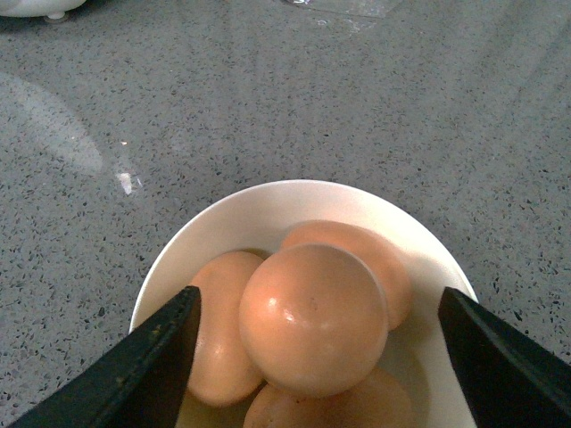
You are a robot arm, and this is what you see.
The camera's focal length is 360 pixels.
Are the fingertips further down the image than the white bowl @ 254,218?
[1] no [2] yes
[2] yes

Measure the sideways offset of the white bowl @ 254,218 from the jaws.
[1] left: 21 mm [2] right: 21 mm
[1] left: 21 mm

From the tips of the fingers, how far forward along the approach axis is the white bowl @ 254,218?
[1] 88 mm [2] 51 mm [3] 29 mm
[2] 51 mm

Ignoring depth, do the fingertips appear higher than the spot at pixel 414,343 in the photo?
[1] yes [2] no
[1] yes

